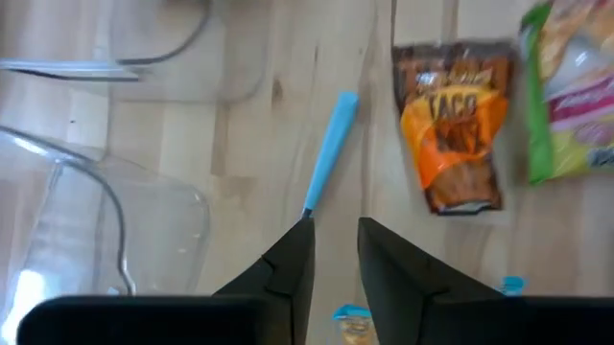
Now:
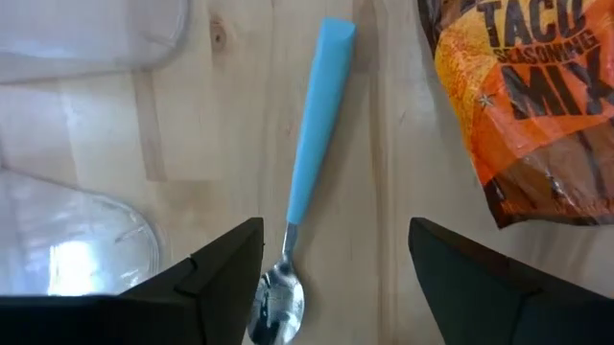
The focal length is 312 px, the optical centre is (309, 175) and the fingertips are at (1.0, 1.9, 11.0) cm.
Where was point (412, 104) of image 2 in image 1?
[387, 143]
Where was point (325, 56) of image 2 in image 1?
[339, 112]
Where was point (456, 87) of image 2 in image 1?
[411, 135]
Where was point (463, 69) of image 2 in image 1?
[415, 126]
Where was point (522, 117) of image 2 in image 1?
[443, 151]
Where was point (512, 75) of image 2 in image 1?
[439, 131]
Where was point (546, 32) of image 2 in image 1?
[458, 114]
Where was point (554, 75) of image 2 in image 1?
[460, 133]
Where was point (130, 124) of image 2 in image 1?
[208, 136]
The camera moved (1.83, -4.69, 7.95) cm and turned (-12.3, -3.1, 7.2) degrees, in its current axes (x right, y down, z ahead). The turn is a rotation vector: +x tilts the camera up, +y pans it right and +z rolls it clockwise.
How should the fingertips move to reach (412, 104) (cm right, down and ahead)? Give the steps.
Match in image 1: (387, 143)
Lens distortion: small
With the camera's turn undone = (387, 143) rotated by (12.3, 3.1, -7.2) degrees = (400, 60)
Disparity in y = 60 - 104 = -44 px
Pixels from centre = 60 - 175 = -115 px
Depth = (focal length × move down - pixels from centre × move ahead) / disparity = (312 × (-4.69) - (-115) × 7.95) / (-44) = (-1463.28 - (-914.25)) / (-44) = -549.03 / (-44) = 12.5 cm
Right of the camera = (x - centre x) × depth / focal length = (412 - 309) × 12.5 / 312 = 4.1 cm
Down from the camera = (y - centre y) × depth / focal length = (104 - 175) × 12.5 / 312 = -2.8 cm
Offset = (right, down, depth) - fingertips = (4.1, -2.8, 12.5) - (1.0, 1.9, 11.0) = (3.1, -4.7, 1.5) cm
Would the fingertips close on that exact spot? no
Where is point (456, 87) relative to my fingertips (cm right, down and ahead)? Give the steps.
Match in image 1: (411, 135)
Lens distortion: small
With the camera's turn undone = (411, 135) rotated by (12.3, 3.1, -7.2) degrees = (426, 48)
Disparity in y = 48 - 87 = -39 px
Pixels from centre = 48 - 175 = -127 px
Depth = (focal length × move down - pixels from centre × move ahead) / disparity = (312 × (-4.69) - (-127) × 7.95) / (-39) = (-1463.28 - (-1009.65)) / (-39) = -453.63 / (-39) = 11.6 cm
Right of the camera = (x - centre x) × depth / focal length = (456 - 309) × 11.6 / 312 = 5.5 cm
Down from the camera = (y - centre y) × depth / focal length = (87 - 175) × 11.6 / 312 = -3.3 cm
Offset = (right, down, depth) - fingertips = (5.5, -3.3, 11.6) - (1.0, 1.9, 11.0) = (4.5, -5.2, 0.6) cm
Would the fingertips close on that exact spot? no
